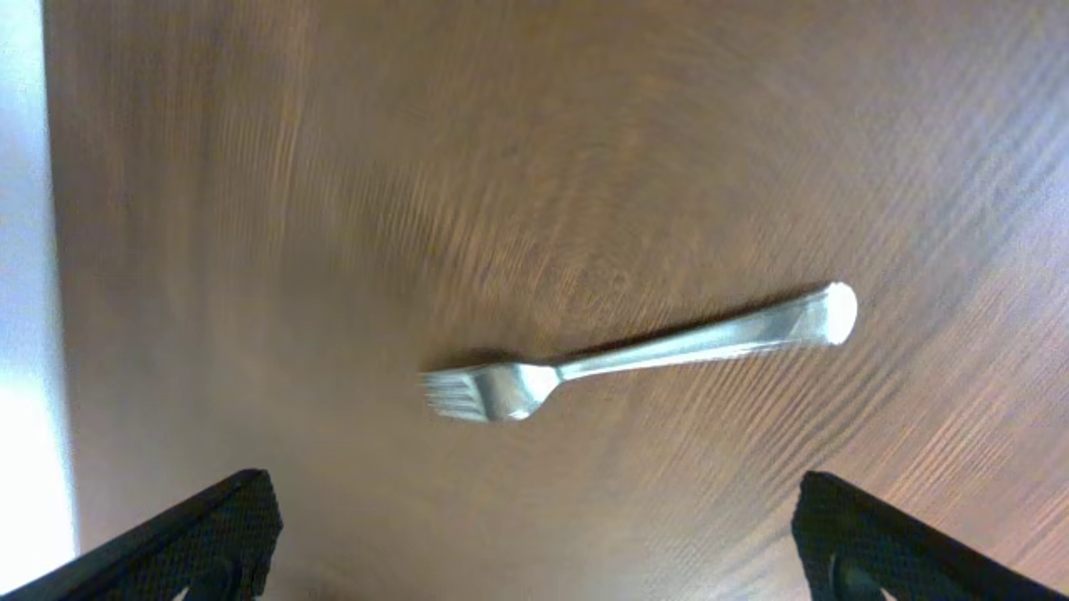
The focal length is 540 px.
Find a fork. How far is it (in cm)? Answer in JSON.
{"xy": [488, 393], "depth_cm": 25.5}
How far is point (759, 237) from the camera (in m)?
0.203
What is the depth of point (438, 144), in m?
0.226
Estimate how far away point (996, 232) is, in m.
0.182
